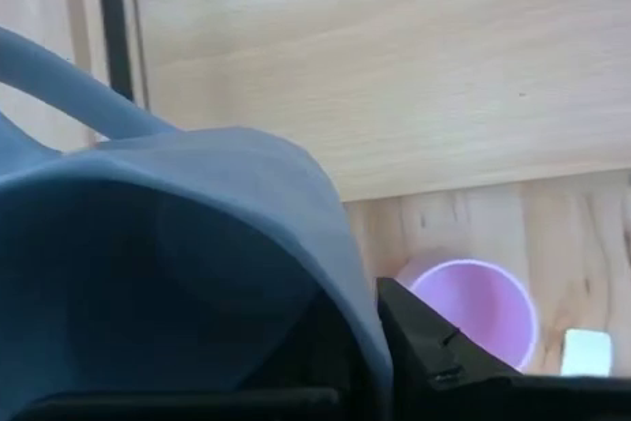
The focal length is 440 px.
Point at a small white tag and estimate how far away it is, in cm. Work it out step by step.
Location: (586, 361)
Opposite edges: (564, 352), (611, 353)
Span in pixels = sqrt((611 - 564)^2 + (353 - 352)^2) = 47 px
True span ≈ 3.8 cm
Depth = focal length * true span / span in pixels = 440 * 3.8 / 47 = 35.6 cm
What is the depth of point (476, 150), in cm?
22.0
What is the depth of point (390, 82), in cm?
22.2
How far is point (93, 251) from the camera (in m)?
0.113
